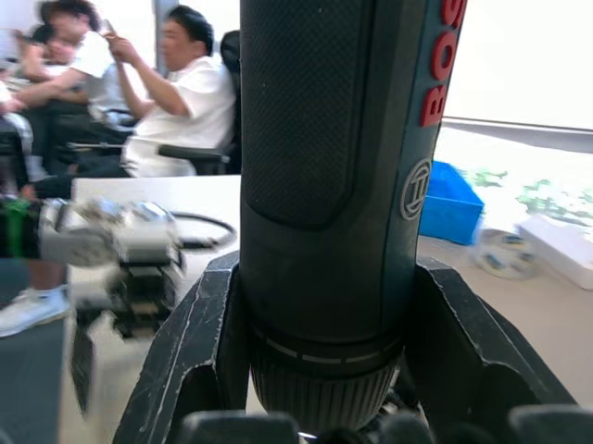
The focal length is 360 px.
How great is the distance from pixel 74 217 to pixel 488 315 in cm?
36.3

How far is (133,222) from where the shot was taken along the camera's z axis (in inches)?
12.71

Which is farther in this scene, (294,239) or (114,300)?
(114,300)

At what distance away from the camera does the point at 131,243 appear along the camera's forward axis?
0.309 meters

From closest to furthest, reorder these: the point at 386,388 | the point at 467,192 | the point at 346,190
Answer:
the point at 346,190 < the point at 386,388 < the point at 467,192

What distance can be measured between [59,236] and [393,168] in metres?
0.356

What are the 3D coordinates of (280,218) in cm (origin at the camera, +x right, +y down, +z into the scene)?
(-0.2, 0.0, 6.4)

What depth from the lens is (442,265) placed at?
78 mm

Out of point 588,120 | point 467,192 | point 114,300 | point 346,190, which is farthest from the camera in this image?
point 588,120

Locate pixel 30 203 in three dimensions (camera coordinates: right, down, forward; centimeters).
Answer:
(-25.3, -1.5, 34.6)

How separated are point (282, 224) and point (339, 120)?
0.020 meters

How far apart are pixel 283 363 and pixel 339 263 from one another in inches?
1.09

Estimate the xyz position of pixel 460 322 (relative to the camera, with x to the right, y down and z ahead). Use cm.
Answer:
(2.9, 1.8, 6.2)

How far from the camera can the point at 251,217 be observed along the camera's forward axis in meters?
0.069

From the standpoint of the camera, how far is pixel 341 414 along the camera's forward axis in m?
0.080

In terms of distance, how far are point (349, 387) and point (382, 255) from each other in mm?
31

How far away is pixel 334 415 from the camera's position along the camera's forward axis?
79 mm

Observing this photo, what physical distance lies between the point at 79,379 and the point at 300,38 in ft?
1.058

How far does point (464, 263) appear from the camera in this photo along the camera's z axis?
541 mm

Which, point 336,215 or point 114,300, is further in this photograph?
point 114,300

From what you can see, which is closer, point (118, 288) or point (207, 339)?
point (207, 339)

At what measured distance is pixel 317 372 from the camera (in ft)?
0.240

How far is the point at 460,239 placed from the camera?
23.43 inches
